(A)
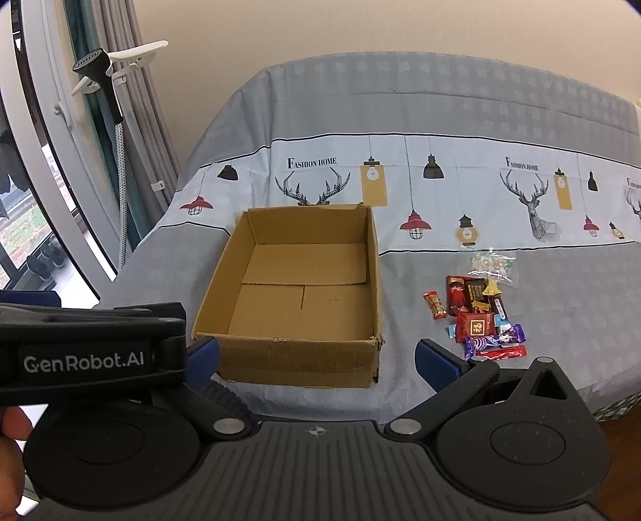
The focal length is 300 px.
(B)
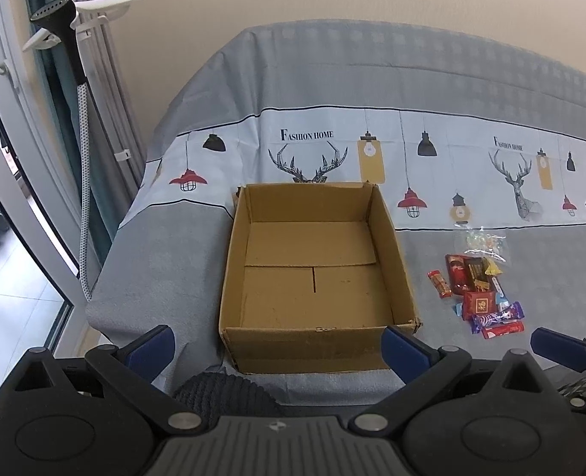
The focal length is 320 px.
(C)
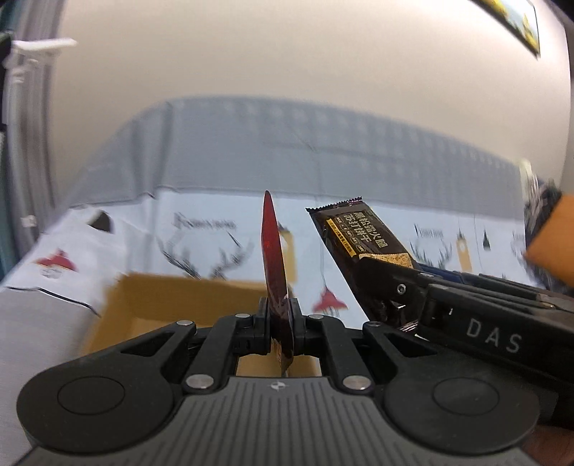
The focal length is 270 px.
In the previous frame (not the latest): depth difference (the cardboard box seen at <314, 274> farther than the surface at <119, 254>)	13.6 cm
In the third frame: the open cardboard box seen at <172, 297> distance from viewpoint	41.6 cm
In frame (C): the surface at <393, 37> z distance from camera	66.0 cm
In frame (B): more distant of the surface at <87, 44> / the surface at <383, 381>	the surface at <87, 44>
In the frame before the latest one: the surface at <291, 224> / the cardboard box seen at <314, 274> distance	14.7 cm
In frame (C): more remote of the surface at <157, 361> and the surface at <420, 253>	the surface at <420, 253>
